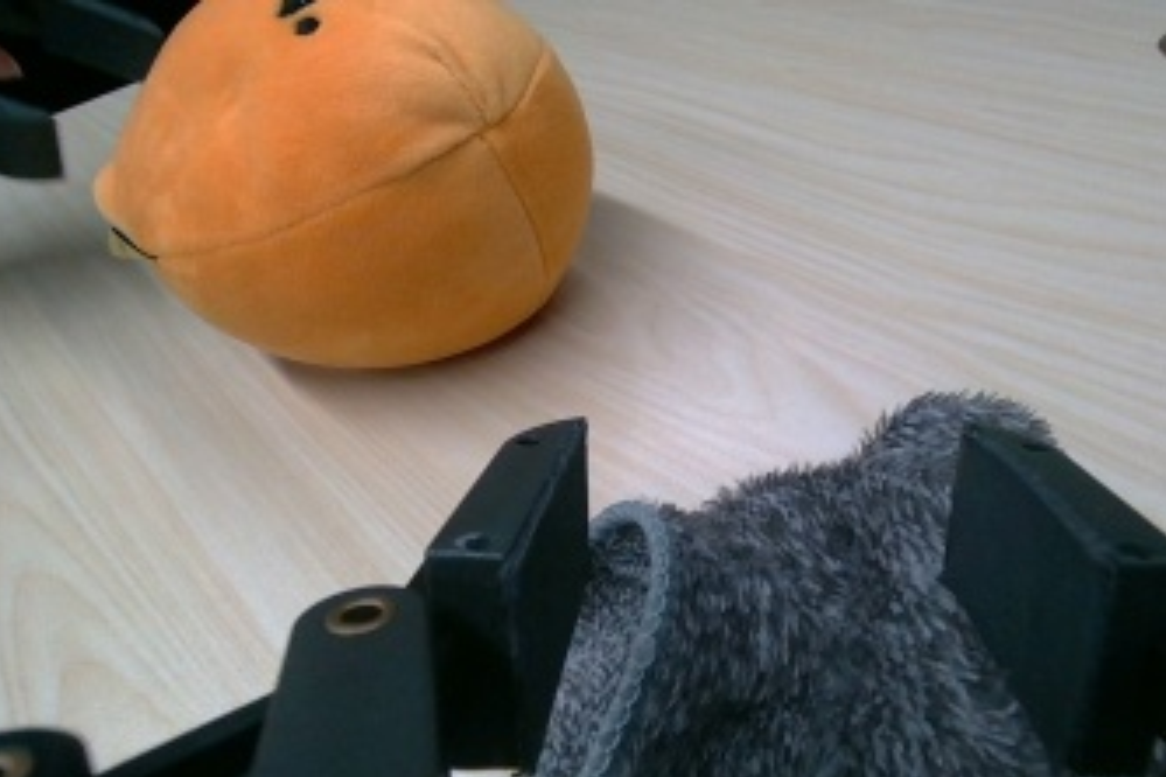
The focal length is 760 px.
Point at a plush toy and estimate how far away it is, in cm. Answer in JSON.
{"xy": [351, 180], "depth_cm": 18.6}
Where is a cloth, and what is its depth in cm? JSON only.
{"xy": [796, 684], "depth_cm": 10.2}
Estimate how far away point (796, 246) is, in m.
0.259
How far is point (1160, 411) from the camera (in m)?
0.189
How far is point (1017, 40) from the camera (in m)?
0.347
